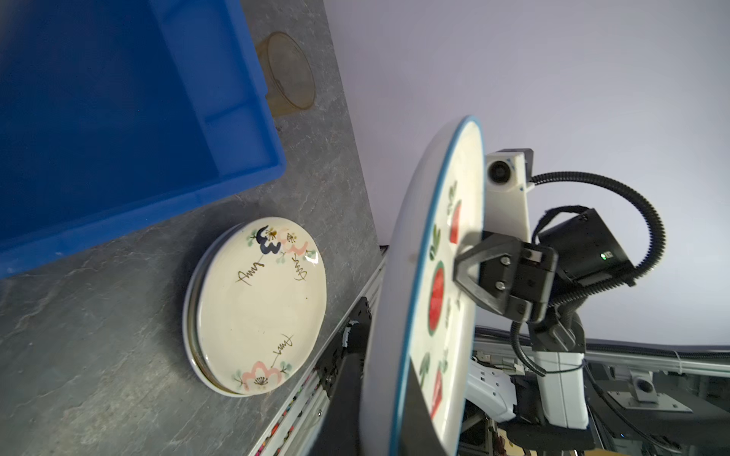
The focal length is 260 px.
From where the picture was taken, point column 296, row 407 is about 39.9 cm away.
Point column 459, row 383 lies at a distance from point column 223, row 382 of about 22.9 cm.
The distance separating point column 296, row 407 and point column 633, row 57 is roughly 80.4 cm.
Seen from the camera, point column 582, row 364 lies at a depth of 34.0 cm.
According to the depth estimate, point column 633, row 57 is 45.9 cm from the camera.
